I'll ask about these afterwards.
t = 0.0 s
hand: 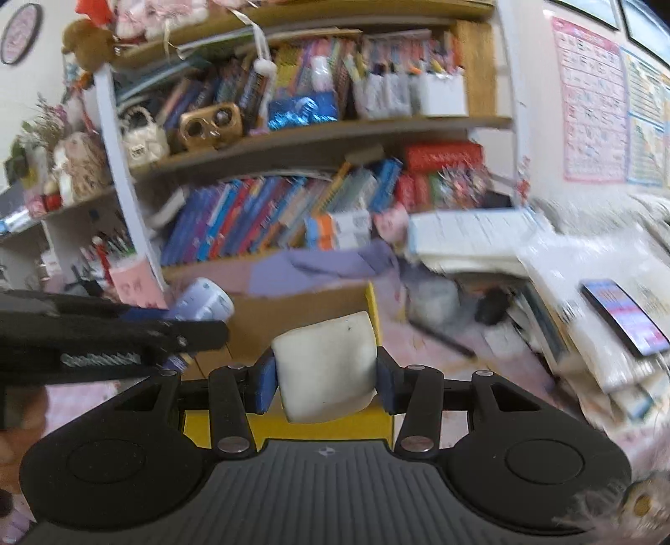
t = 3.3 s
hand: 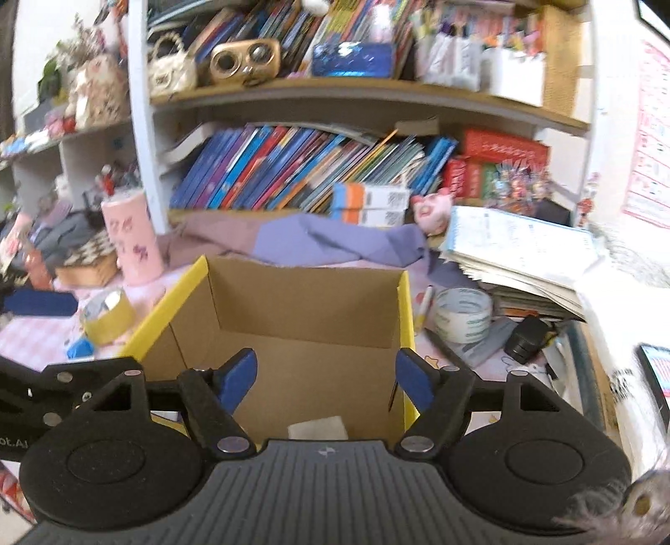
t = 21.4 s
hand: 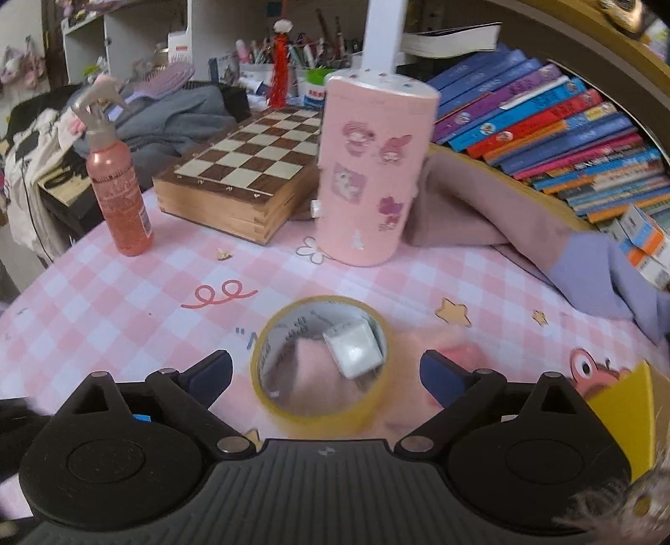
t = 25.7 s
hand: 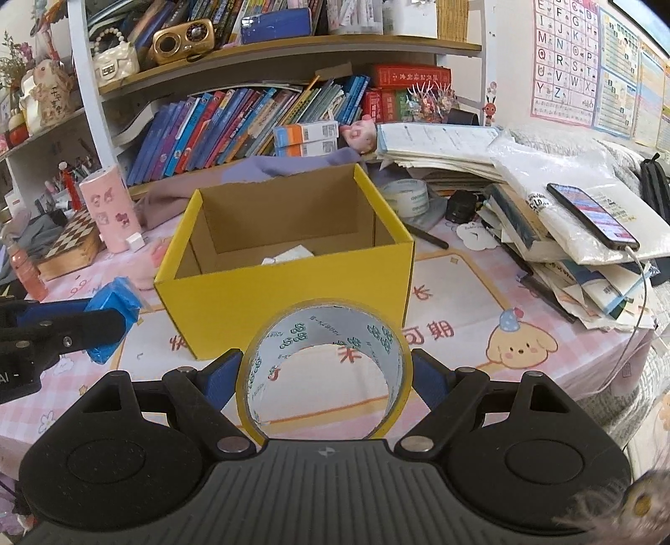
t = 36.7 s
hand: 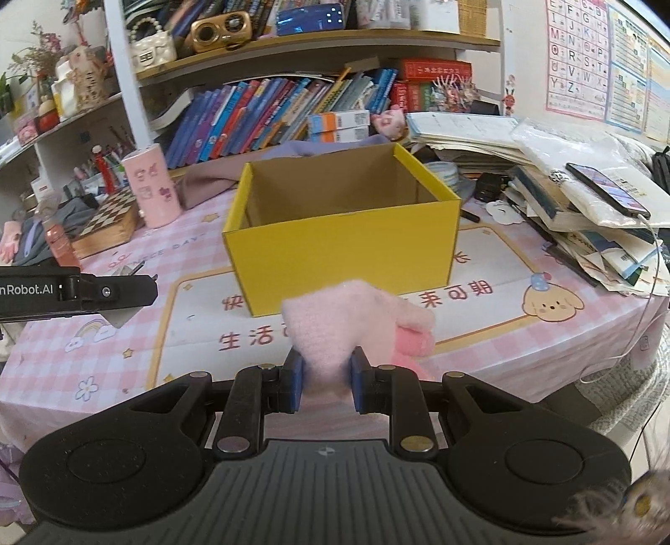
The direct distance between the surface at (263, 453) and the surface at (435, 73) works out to 36.1 inches.
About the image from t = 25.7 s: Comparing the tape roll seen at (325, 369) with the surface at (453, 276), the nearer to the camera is the tape roll seen at (325, 369).
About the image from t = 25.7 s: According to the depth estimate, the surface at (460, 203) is 19.4 inches from the camera.
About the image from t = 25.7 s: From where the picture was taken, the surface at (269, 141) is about 27.5 inches away.
